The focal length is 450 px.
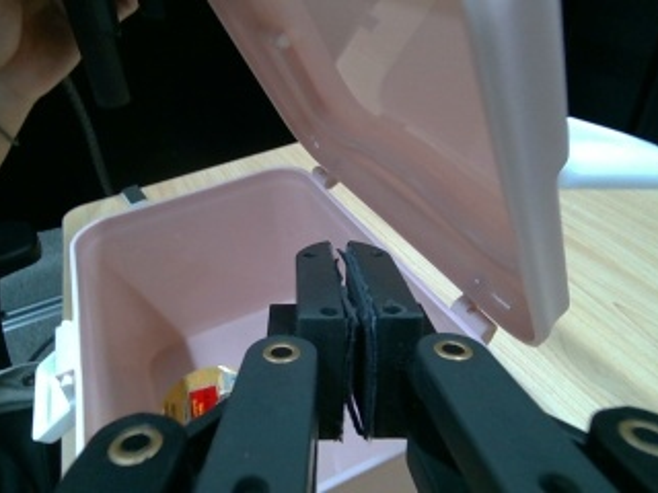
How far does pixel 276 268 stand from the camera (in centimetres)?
36.3

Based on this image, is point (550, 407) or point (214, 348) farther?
point (214, 348)

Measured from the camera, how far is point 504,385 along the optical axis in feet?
0.209

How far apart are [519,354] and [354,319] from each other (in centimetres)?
28.9

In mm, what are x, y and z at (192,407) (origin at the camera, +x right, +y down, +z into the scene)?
(-89, 105, 283)

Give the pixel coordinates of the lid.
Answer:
(422, 132)

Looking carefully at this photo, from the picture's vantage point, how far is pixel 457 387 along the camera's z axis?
0.063 meters

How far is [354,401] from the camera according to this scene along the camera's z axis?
87 millimetres

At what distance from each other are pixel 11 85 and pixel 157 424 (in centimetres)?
32.7

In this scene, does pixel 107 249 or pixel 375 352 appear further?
pixel 107 249

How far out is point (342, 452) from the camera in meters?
0.282

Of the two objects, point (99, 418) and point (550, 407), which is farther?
point (550, 407)

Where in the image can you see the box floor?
[256,339]

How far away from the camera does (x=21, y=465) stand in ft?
1.040

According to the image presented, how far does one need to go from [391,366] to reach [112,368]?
21.3cm

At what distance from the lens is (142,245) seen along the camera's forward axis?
29.9 cm

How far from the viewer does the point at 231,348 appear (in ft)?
1.141

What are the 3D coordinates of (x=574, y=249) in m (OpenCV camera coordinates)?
(0.222, 0.003, 0.419)

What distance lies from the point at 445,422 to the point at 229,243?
0.285 m
